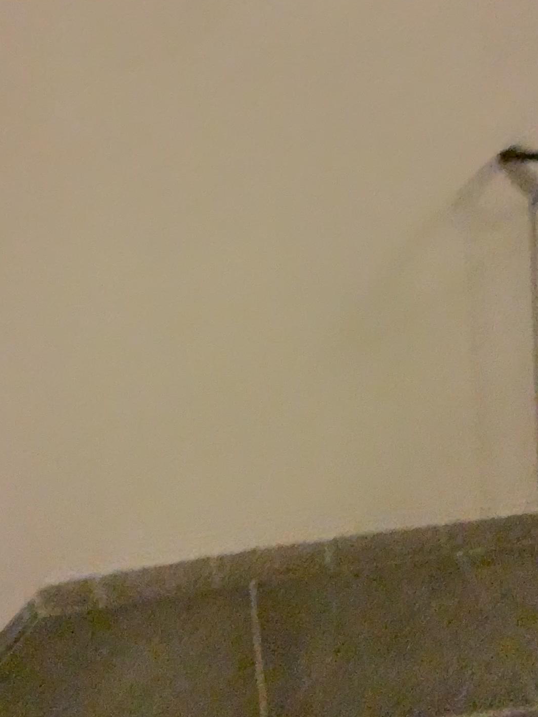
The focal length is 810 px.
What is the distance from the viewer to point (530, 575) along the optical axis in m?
2.03

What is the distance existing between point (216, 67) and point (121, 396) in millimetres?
826

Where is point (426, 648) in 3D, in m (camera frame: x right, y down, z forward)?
(0.35, 0.64, 1.84)

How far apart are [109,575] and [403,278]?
1.10 m

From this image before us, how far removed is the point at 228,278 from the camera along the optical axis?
1.95 m

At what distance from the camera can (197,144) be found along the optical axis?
1832 millimetres

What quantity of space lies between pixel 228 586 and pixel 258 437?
39 cm

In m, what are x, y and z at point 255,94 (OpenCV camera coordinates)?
(-0.03, -0.60, 1.80)

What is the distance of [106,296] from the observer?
1940 millimetres

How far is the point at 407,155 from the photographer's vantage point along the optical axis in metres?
1.87

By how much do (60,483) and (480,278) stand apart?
1178 mm

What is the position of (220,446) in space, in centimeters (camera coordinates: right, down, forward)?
(-12, 22, 210)

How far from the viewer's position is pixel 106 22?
1.73 meters

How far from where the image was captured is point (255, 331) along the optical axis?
200 cm

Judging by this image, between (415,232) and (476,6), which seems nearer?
(476,6)

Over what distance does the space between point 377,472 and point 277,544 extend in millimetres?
332

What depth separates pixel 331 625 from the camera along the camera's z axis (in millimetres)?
1950

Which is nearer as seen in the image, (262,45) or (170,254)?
(262,45)

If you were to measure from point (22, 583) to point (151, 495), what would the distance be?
39cm

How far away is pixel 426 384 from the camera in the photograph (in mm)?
2077
